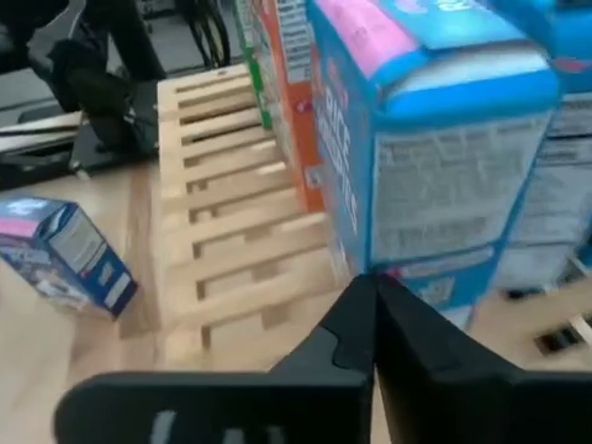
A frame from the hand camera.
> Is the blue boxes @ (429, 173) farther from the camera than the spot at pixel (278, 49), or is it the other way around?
The spot at pixel (278, 49)
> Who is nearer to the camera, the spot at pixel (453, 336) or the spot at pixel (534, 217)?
The spot at pixel (453, 336)
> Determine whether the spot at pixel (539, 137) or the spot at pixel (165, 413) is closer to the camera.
The spot at pixel (165, 413)
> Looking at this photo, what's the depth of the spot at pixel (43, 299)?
43 cm
